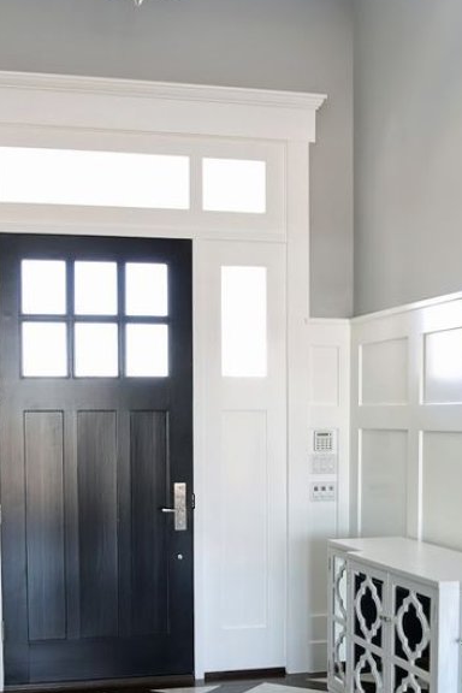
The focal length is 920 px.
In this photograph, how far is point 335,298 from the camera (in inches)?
205

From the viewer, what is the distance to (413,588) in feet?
10.9

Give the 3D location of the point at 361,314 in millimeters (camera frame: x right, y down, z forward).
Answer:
(709, -159, 5117)

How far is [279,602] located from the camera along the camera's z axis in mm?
4856

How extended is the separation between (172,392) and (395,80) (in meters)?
1.90

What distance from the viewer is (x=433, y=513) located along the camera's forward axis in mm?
4146

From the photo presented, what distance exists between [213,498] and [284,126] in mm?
2004

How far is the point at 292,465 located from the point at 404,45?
2144mm

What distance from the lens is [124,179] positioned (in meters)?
4.88

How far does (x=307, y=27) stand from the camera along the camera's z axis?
17.4ft

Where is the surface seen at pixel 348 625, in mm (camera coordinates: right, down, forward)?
(521, 1228, 3942)

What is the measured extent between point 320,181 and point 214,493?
5.93ft

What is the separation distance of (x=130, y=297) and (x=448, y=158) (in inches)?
66.1

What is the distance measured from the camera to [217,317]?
4.91 meters

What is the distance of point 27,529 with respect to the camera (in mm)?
4555

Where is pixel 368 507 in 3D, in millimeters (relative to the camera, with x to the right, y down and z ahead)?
(735, 858, 4850)

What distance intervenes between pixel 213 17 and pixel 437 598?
3351 millimetres

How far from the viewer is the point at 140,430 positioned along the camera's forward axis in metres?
4.75
